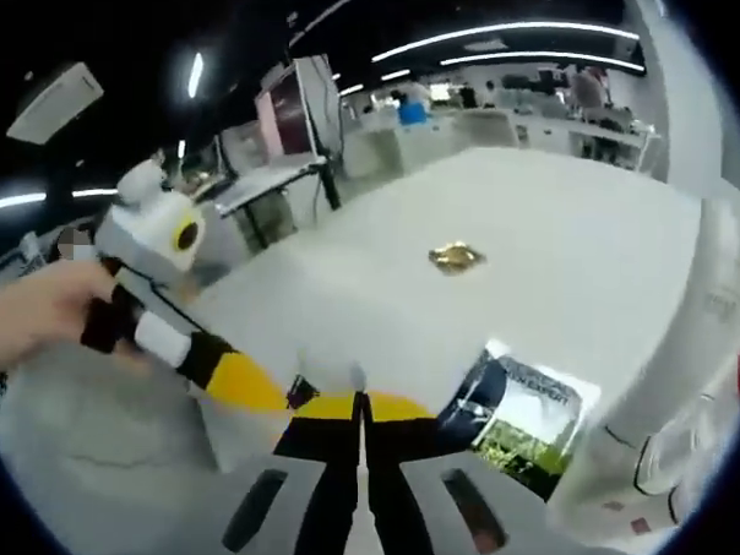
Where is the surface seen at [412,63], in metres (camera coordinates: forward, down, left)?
(3.323, -3.719, -0.762)

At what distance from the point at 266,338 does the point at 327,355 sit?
3.69 inches

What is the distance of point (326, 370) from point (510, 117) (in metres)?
1.947

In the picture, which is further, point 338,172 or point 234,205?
point 338,172

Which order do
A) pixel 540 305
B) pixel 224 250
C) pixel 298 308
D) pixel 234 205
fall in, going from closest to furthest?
1. pixel 540 305
2. pixel 298 308
3. pixel 234 205
4. pixel 224 250

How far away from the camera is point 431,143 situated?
236.3cm

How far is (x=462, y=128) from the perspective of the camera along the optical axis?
1794mm

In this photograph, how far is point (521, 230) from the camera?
0.355m

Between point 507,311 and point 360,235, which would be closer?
point 507,311

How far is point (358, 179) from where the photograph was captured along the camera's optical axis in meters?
3.470

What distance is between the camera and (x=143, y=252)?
115mm

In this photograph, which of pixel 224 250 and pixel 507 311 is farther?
pixel 224 250

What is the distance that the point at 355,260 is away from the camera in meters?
0.398

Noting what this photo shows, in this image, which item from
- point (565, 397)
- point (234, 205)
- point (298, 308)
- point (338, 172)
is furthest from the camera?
point (338, 172)

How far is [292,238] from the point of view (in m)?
0.542

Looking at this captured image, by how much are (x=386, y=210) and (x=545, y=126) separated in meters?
2.044

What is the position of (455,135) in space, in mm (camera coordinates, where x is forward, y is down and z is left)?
(2107, -1346, -814)

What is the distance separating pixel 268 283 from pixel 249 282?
0.055m

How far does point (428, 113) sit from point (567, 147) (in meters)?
1.825

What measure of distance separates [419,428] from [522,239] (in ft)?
1.146

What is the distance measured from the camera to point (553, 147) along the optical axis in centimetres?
155.1

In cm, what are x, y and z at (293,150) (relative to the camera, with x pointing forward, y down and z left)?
(59.0, -32.8, 19.5)

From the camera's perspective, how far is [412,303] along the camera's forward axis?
290 mm
